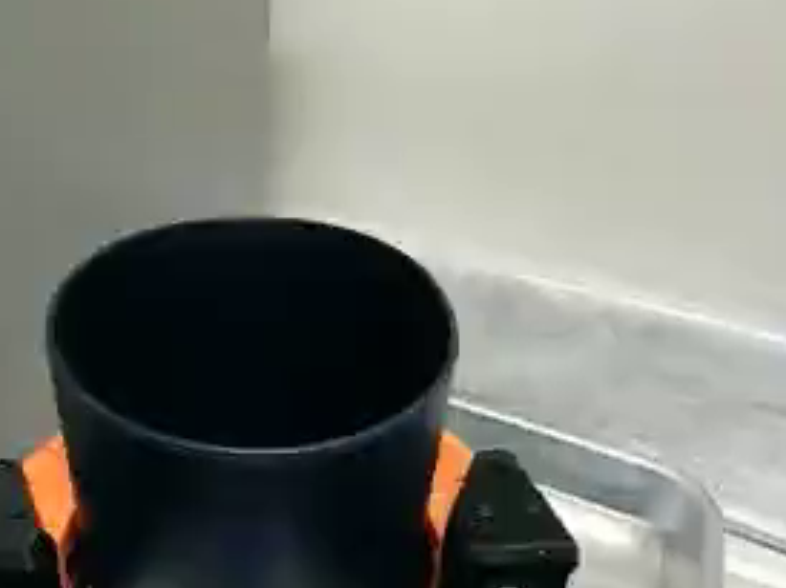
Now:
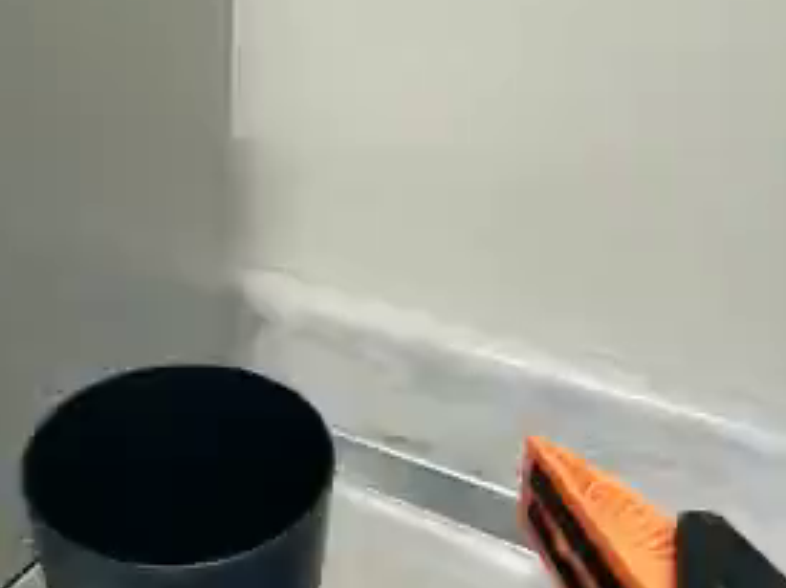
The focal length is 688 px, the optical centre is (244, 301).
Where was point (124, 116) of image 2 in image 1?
out of view
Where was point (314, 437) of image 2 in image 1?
[431, 298]
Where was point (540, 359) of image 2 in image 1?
[637, 292]
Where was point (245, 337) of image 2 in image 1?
hidden
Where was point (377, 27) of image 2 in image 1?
out of view
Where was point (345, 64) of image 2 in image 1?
out of view
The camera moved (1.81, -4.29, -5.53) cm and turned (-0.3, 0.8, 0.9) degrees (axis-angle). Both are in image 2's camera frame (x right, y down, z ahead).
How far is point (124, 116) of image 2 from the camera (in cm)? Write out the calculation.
In image 1: out of view, so can't triangulate
Depth ≈ 30.5 cm
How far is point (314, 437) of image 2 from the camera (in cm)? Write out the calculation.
In image 1: (431, 298)
Lens distortion: small
Without the rotation = (431, 298) rotated by (0.3, -0.8, -0.9) degrees = (421, 292)
Disparity in y = 292 - 437 = -145 px
Pixels from centre = 292 - 301 = -9 px
Depth = (focal length · move down - pixels from centre · move ahead) / disparity = (688 · (-4.29) - (-9) · (-5.53)) / (-145) = (-2951.52 - 49.77) / (-145) = -3001.29 / (-145) = 20.7 cm
